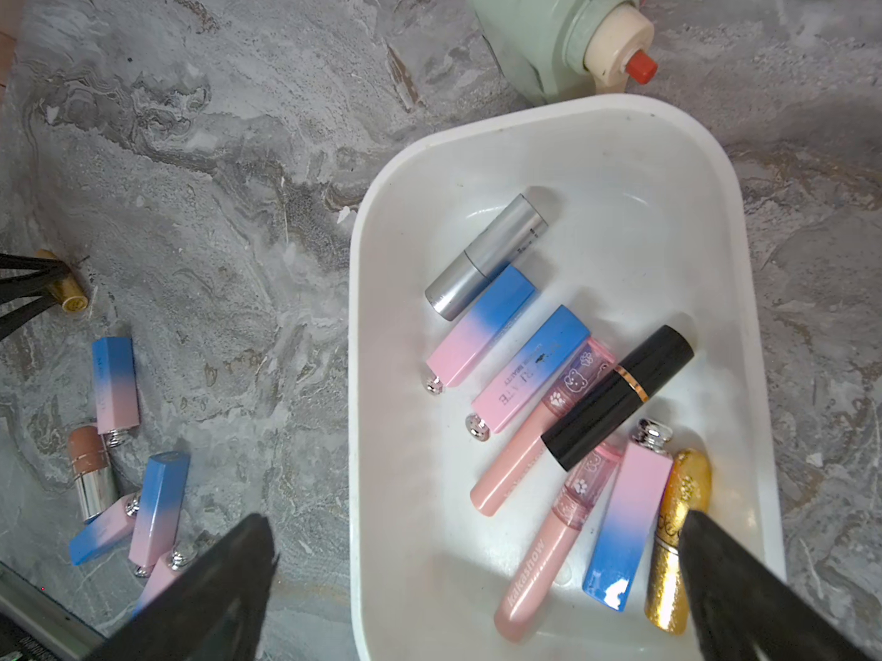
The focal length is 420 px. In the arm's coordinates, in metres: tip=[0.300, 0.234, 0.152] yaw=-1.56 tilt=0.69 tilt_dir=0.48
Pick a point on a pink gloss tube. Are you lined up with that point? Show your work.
Pink gloss tube: pixel (587, 481)
Spot straight below the gripper: (566, 447)
Error right in the image ≈ 0.008 m
Error up in the image ≈ -0.018 m
Image right, in the arm's axes = (cos(yaw), sin(yaw)) = (cos(-1.56), sin(-1.56)) = (0.011, -1.000)
Image up, in the arm's axes = (-sin(yaw), cos(yaw)) = (1.000, 0.011)
Move = error right × image right + error up × image up = 0.008 × (0.011, -1.000) + (-0.018) × (1.000, 0.011) = (-0.018, -0.008) m
New position = tip + move = (0.300, 0.234) + (-0.018, -0.008) = (0.282, 0.226) m
Distance to move = √((-0.018)² + (-0.008)²) = 0.01970 m
Lined up (within 0.02 m)? 0.01970 < 0.02, so yes
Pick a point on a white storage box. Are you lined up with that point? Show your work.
White storage box: pixel (621, 169)
Spot straight below the gripper: (566, 447)
Error right in the image ≈ 0.030 m
Error up in the image ≈ 0.125 m
Image right, in the arm's axes = (cos(yaw), sin(yaw)) = (cos(-1.56), sin(-1.56)) = (0.011, -1.000)
Image up, in the arm's axes = (-sin(yaw), cos(yaw)) = (1.000, 0.011)
Move = error right × image right + error up × image up = 0.030 × (0.011, -1.000) + 0.125 × (1.000, 0.011) = (0.125, -0.029) m
New position = tip + move = (0.300, 0.234) + (0.125, -0.029) = (0.425, 0.205) m
Distance to move = √(0.125² + (-0.029)²) = 0.128 m
Lined up (within 0.02 m)? 0.128 ≥ 0.02, so no
